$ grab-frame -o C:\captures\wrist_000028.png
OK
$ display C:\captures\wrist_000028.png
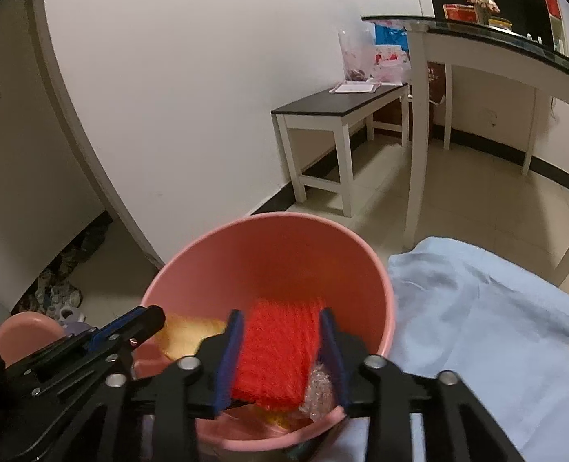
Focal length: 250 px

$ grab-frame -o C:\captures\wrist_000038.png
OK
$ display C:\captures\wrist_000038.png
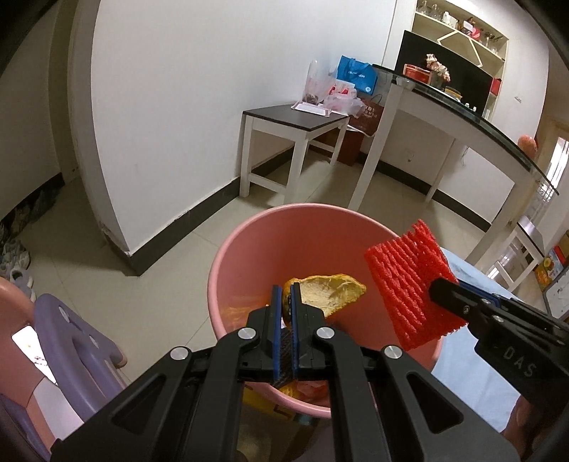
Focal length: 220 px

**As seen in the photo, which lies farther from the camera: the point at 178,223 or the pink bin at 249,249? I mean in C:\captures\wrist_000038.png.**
point at 178,223

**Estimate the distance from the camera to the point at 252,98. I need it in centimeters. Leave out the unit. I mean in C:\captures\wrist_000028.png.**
80.9

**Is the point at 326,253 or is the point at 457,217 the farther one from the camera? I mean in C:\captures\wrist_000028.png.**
point at 457,217

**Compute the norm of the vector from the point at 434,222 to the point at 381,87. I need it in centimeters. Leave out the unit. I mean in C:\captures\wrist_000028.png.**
68.3

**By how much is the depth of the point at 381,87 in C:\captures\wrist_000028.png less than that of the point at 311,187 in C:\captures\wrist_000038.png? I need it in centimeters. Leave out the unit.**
30.1

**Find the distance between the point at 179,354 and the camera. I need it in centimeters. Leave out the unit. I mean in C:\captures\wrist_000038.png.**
6.0

